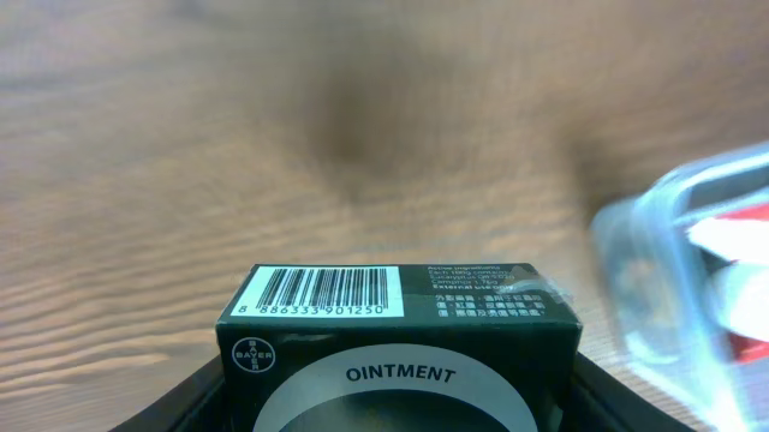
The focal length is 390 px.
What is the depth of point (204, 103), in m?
0.29
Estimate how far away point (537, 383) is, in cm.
6.9
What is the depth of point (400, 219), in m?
0.27
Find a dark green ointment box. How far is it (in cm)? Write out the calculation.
Location: (399, 348)
Edges: (221, 348), (576, 348)
Size in the image = 576 - 221 = 355 px
Physical size ≈ 6.1 cm
Distance = focal length * physical size / size in the image = 390 * 6.1 / 355 = 6.7 cm
